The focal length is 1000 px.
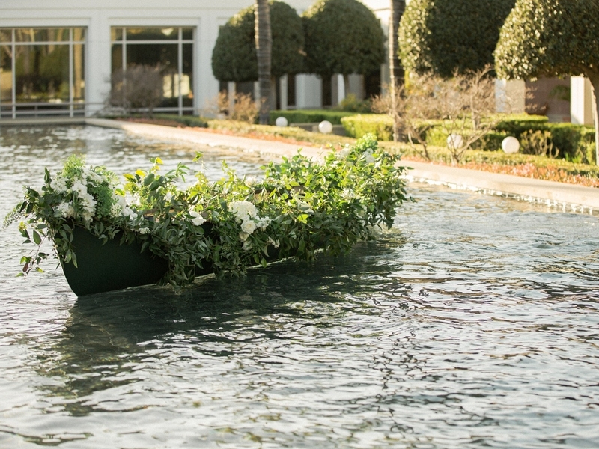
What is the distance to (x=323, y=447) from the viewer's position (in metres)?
4.71

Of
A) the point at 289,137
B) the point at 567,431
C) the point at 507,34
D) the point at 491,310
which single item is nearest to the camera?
the point at 567,431

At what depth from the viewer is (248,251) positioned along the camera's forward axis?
337 inches

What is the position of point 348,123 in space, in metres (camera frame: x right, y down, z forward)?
(1.33, -2.75, 27.19)

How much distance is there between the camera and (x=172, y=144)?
26.4 meters

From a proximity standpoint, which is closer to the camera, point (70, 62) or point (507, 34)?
point (507, 34)

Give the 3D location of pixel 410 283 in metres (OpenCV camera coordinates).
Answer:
(0.93, 0.49, 8.39)

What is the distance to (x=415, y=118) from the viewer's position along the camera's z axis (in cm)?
1971

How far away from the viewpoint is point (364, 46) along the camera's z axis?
3417 centimetres

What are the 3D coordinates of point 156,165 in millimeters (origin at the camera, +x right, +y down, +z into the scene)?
(-1203, -496, 8474)

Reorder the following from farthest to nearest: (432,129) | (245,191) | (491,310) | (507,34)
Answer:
(432,129) → (507,34) → (245,191) → (491,310)

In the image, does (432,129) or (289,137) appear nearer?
(432,129)

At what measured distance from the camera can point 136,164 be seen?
1982cm

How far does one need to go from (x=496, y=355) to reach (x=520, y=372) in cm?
37

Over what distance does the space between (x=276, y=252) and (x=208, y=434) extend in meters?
4.46

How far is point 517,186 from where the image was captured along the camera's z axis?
1410 centimetres

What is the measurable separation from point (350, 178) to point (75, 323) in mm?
3710

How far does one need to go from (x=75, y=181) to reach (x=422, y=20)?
593 inches

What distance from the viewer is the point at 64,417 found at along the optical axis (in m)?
5.17

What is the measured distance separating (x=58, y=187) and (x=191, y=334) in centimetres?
162

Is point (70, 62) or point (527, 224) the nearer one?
point (527, 224)

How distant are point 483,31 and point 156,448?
1829 centimetres

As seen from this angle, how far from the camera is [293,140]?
24.2 meters
